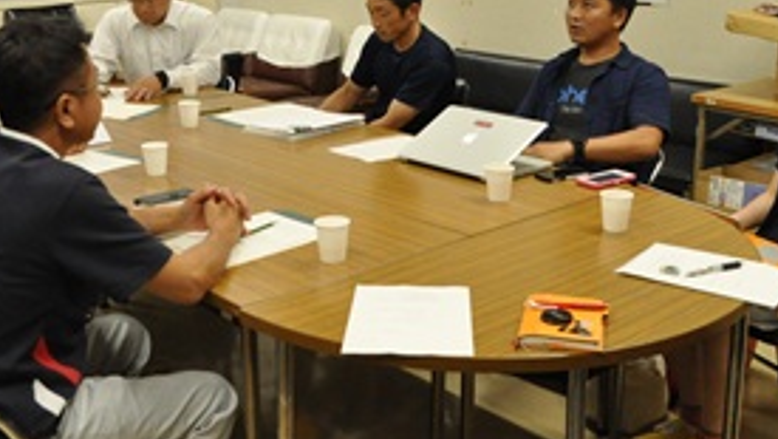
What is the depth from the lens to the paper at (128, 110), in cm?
350.4
